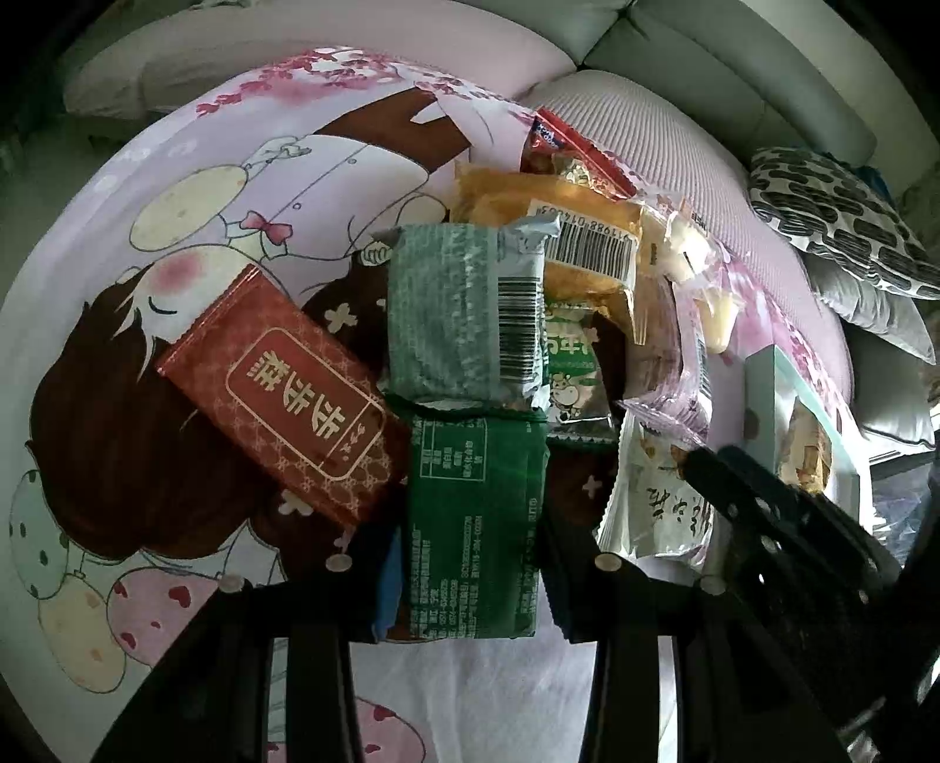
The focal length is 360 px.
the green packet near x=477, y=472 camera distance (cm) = 10
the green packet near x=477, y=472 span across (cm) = 4
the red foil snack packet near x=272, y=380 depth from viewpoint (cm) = 12
